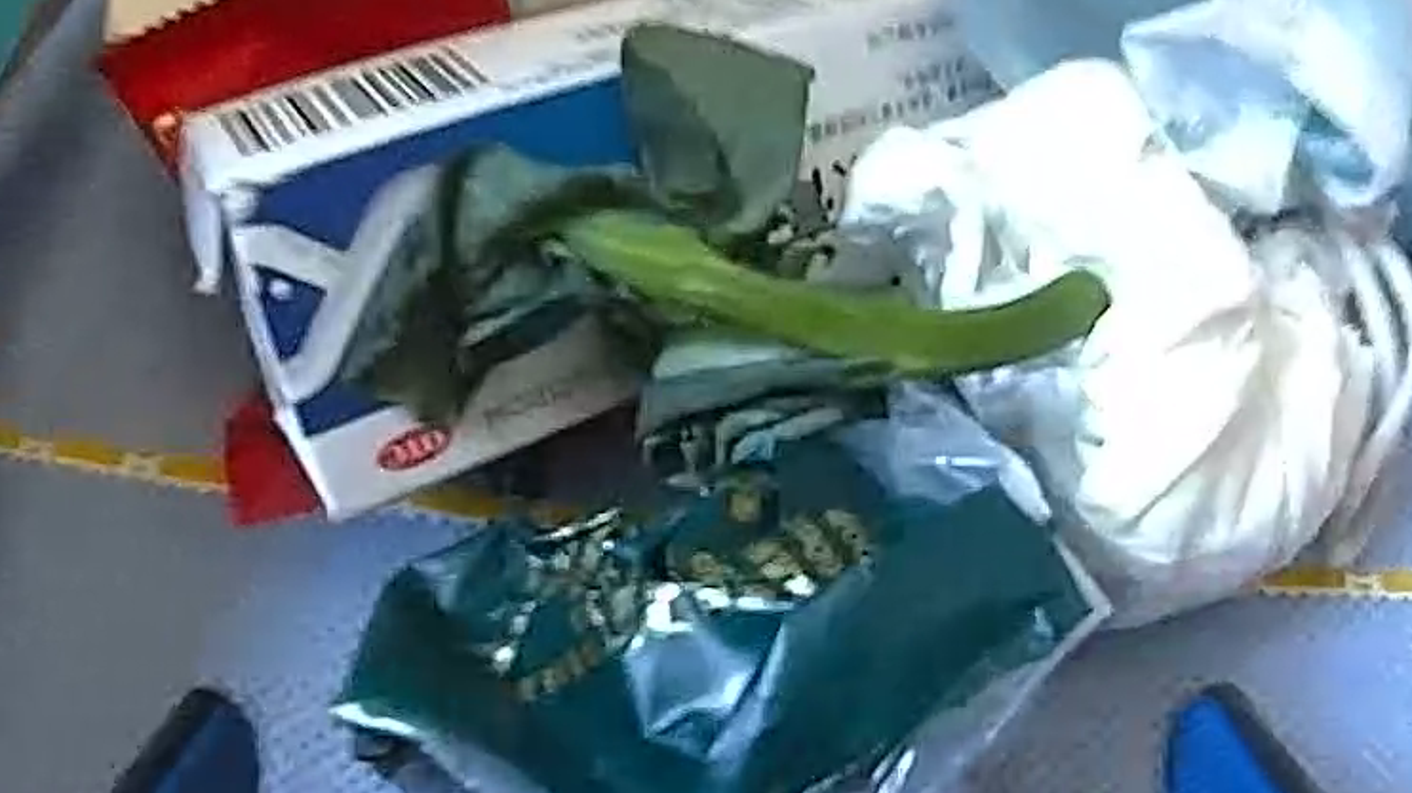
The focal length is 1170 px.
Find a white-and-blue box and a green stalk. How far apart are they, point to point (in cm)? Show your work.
White-and-blue box: pixel (305, 238), depth ≈ 12.4 cm
Green stalk: pixel (832, 309), depth ≈ 11.6 cm
Difference in the image plane ≈ 5.8 cm
Depth difference = 12.4 - 11.6 = 0.8 cm
Straight-line distance = √(difference in the image plane² + depth difference²) = √(5.8² + 0.8²) = 5.9 cm
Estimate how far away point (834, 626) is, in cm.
9.1
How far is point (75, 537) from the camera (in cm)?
15.2
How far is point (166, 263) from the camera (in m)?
0.180
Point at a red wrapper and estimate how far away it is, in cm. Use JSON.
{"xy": [299, 42], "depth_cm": 15.6}
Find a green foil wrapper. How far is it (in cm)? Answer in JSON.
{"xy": [737, 679], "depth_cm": 9.2}
